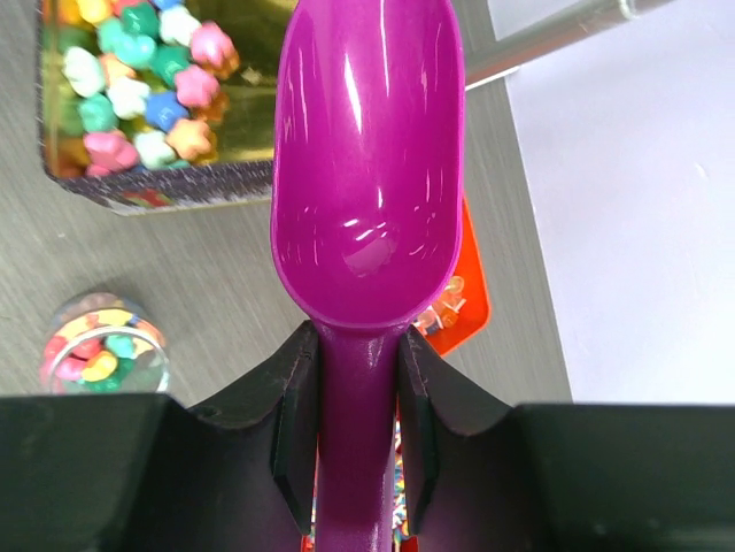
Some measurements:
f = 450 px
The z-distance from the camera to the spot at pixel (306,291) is 0.127 meters.
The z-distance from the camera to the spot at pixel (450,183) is 0.134 meters.
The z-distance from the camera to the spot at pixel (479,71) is 0.378 meters.
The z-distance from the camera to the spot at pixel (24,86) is 0.318 meters.
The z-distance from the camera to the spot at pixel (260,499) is 0.062 meters.
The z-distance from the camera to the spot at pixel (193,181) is 0.220 meters.
